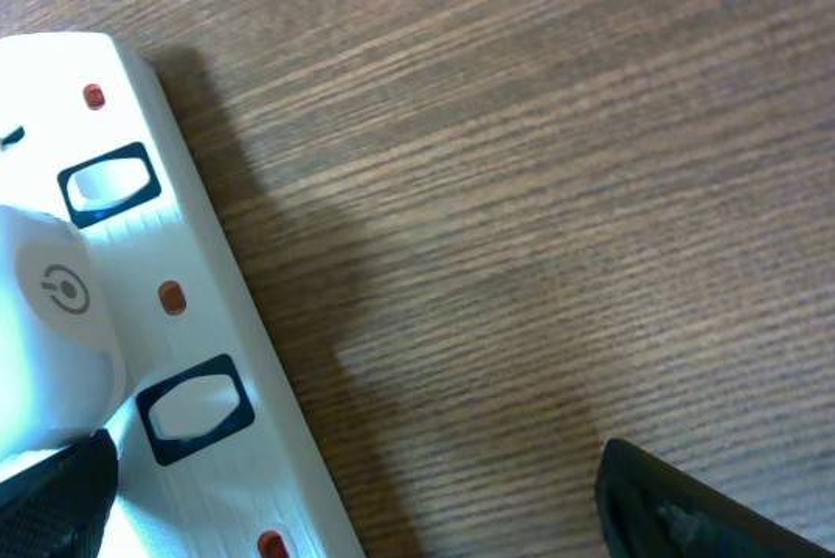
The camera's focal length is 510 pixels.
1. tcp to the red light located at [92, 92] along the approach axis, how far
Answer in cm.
5.2 centimeters
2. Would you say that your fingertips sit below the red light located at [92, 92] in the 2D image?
yes
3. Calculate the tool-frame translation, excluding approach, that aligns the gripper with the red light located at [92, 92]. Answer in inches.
2.5 inches left, 2.4 inches up
